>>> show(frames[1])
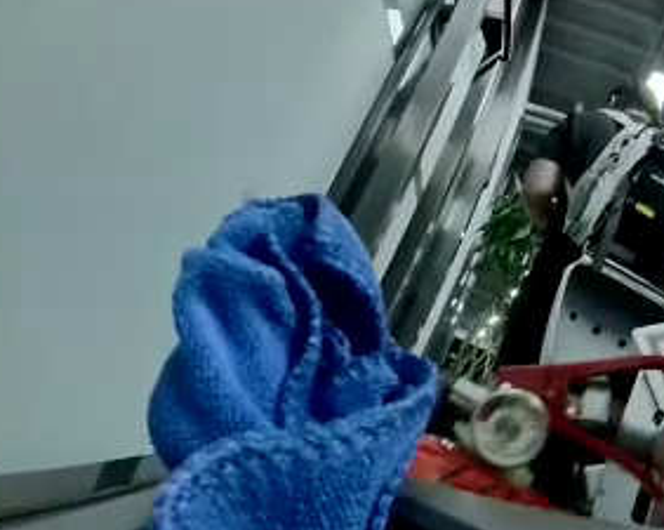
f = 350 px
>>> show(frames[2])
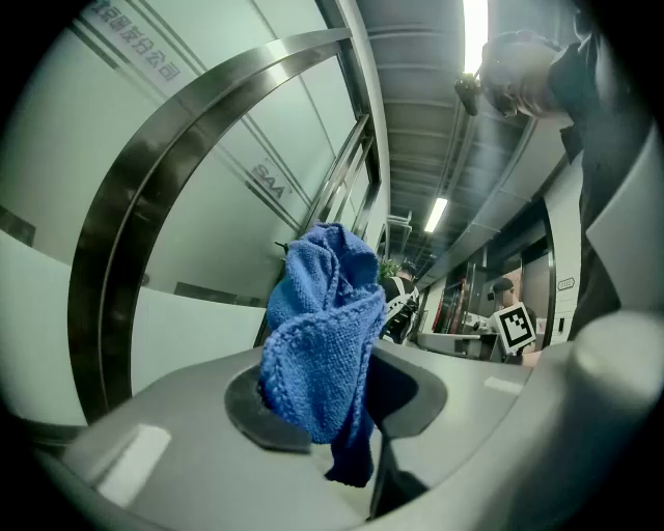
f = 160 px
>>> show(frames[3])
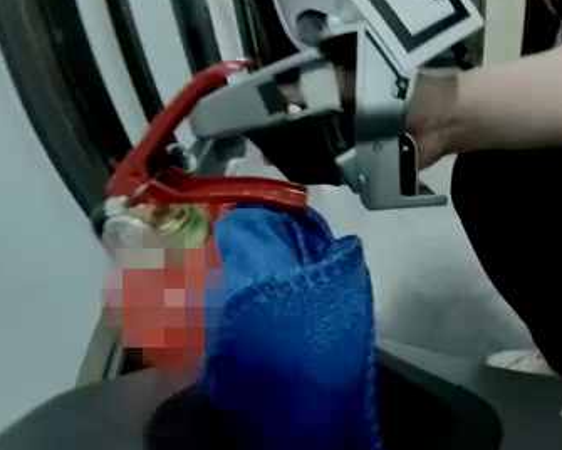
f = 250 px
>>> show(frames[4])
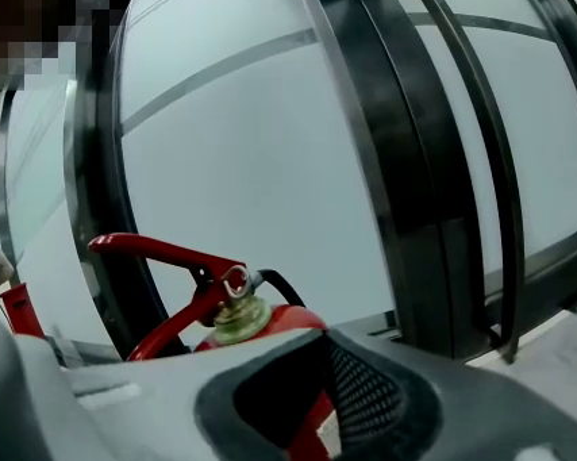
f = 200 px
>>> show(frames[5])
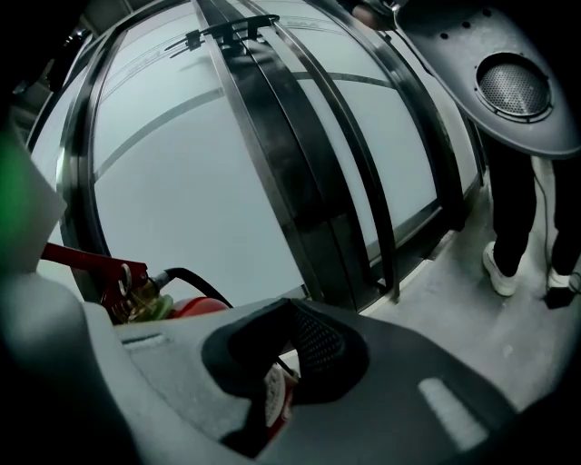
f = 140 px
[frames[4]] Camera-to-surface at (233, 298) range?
14.5 centimeters

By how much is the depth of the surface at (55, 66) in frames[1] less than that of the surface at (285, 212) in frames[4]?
26.4 centimeters

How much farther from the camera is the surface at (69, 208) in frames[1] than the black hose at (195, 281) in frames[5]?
3.9 centimeters

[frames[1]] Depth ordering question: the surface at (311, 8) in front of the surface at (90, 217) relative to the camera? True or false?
false

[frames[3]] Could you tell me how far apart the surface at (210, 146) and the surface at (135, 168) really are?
112.1 centimeters

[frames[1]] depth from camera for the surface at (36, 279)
17.1 centimeters

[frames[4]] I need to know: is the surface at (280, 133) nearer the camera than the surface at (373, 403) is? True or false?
false

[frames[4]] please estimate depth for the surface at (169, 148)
45.5 centimeters

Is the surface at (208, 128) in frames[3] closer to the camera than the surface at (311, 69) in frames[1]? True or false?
true

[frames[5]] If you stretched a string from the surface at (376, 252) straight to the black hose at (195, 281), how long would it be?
50.2 centimeters

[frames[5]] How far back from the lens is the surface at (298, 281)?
37.9 centimeters

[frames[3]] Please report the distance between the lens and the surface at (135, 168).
11.9 centimeters

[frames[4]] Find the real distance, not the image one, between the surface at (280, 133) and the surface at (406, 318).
42.6 centimeters

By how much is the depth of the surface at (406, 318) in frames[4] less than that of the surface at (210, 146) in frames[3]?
85.7 centimeters

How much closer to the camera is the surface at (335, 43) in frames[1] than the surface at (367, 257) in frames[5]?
5.9 centimeters

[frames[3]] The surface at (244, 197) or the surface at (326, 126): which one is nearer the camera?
the surface at (244, 197)

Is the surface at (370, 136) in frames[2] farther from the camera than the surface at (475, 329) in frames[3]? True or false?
true

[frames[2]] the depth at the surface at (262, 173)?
55.7 centimeters

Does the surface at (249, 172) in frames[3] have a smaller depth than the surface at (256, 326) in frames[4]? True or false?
false

